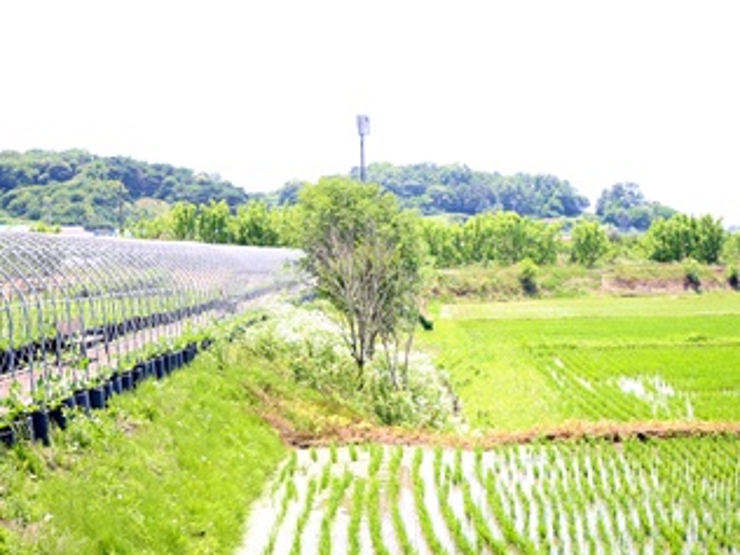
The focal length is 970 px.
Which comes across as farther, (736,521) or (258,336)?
(258,336)

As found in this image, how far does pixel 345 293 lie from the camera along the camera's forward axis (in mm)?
29932

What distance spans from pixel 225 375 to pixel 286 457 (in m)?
3.22

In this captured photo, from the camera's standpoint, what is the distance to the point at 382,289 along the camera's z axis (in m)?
29.1

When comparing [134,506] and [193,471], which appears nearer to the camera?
[134,506]

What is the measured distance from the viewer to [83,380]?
15.5 metres

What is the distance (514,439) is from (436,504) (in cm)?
512

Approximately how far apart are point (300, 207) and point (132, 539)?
79.6ft

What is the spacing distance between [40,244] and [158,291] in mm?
5201

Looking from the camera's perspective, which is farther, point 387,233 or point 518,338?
point 518,338

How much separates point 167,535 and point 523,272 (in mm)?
68158

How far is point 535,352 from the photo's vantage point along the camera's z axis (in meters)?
38.2

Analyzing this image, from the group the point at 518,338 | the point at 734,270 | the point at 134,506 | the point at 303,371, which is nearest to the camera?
the point at 134,506

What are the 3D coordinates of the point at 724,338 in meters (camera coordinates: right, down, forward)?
(15.25, 2.62, 41.15)

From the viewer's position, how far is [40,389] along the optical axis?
13444 mm

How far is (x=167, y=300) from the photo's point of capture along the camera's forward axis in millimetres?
25134

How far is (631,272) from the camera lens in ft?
255

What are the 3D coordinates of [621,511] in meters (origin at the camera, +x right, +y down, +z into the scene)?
(3.99, 3.71, 15.19)

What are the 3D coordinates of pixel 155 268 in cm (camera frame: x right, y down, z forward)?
(-540, -23, 2486)

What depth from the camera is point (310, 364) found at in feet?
90.6

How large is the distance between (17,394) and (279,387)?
12.1 meters

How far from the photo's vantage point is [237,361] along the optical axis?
24.6 m

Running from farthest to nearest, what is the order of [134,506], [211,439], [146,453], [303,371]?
[303,371], [211,439], [146,453], [134,506]
